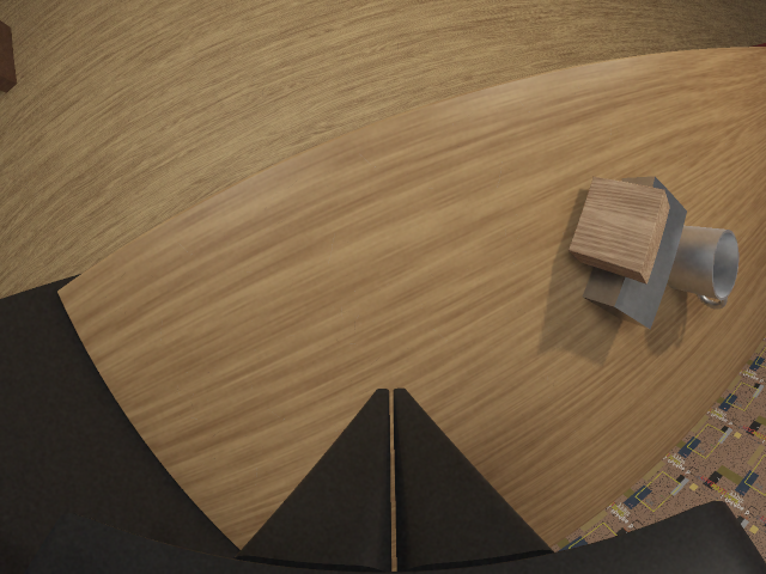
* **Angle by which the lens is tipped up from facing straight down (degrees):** 16
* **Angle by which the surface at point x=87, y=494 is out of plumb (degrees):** 0
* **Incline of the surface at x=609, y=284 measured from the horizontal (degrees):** 90
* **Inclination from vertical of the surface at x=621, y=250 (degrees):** 23
